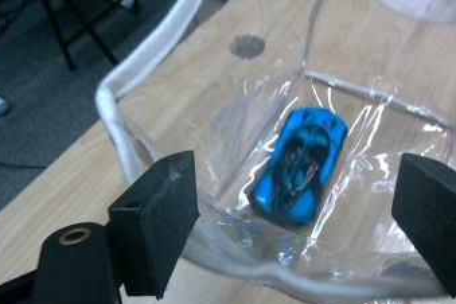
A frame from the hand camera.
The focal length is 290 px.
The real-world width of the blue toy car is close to 6.1 cm.
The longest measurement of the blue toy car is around 12.6 cm.
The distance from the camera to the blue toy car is 28.2 cm.
